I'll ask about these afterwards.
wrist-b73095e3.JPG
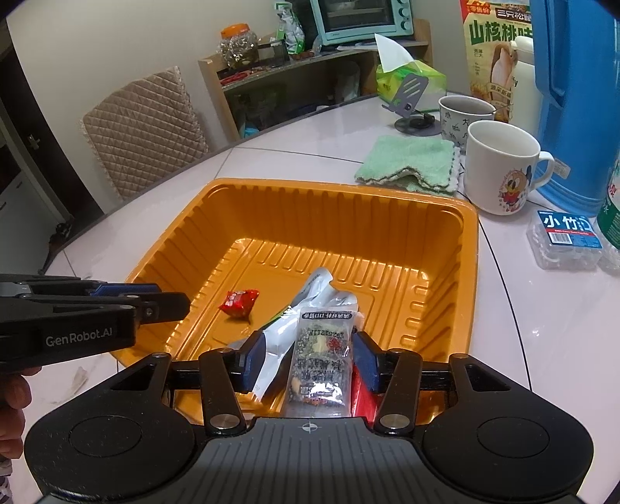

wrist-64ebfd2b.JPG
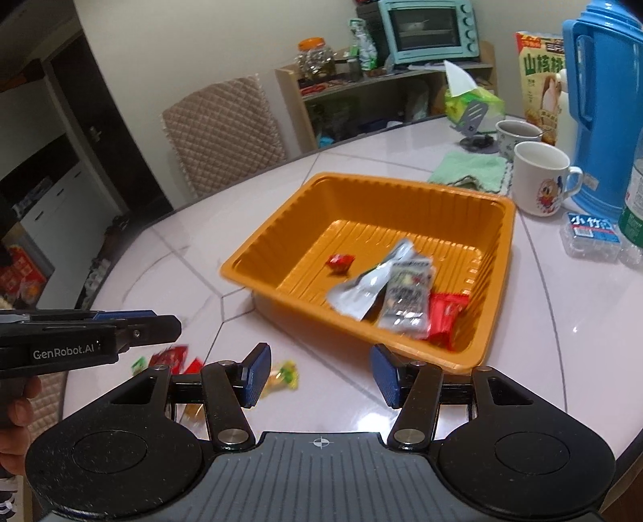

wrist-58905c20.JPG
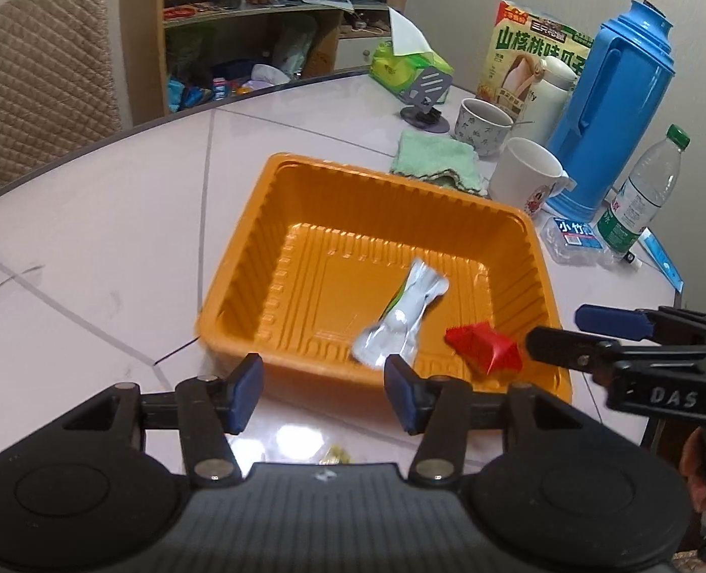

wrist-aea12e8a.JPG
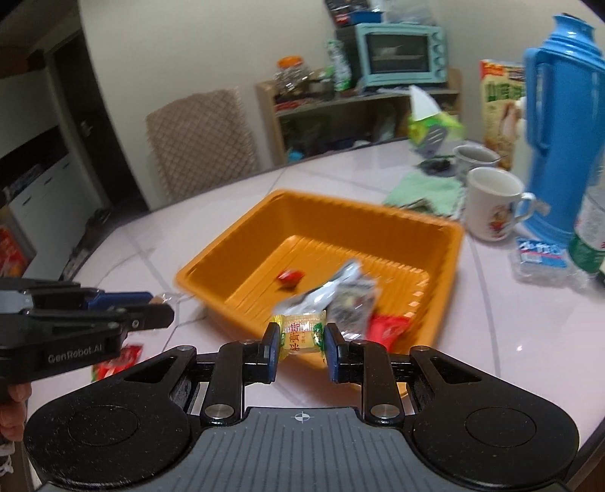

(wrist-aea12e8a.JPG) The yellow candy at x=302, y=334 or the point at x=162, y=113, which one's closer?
The yellow candy at x=302, y=334 sits closer.
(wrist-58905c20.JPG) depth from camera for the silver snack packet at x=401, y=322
Depth: 30.3 cm.
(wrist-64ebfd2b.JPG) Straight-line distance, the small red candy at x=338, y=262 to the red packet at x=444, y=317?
It comes to 14.3 cm.
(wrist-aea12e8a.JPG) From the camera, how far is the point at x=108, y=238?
57.8 cm, roughly.
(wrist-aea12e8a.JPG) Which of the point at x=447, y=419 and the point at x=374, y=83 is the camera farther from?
The point at x=374, y=83 is the farther one.
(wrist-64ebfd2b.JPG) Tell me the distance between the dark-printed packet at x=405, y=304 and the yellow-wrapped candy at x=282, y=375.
About 13.3 cm.
